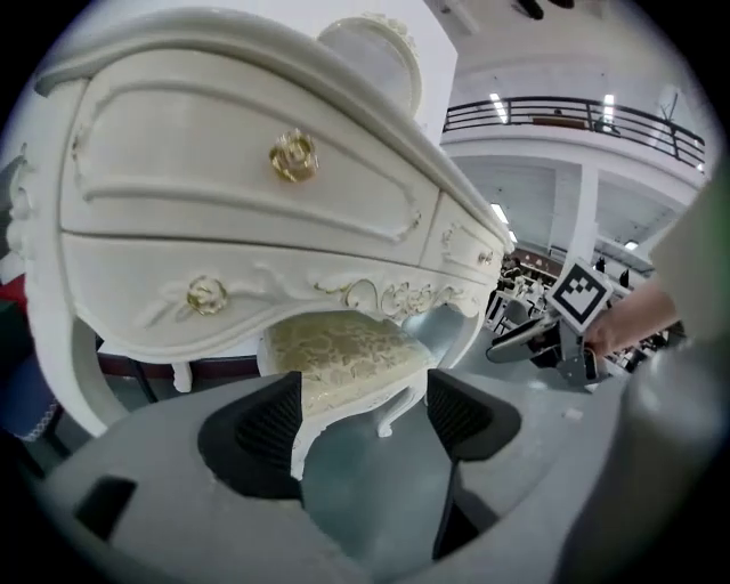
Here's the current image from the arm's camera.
<question>Compute the depth of point (333, 205) in camera coordinates. Report lengths in inches.</question>
<answer>Approximately 5.4in.</answer>
<question>What distance separates point (431, 266) from the camera, in inches?</question>
<answer>About 10.7in from the camera.</answer>
<question>Which of these is closer to the viewer: point (307, 137) or point (487, 269)?</question>
<answer>That's point (307, 137).</answer>
<question>From this vantage point, how far off is point (267, 226), in inches?</question>
<answer>Roughly 4.2in from the viewpoint.</answer>
<question>Give me the depth of point (443, 154). Report lengths in inches.</question>
<answer>Roughly 6.5in.</answer>
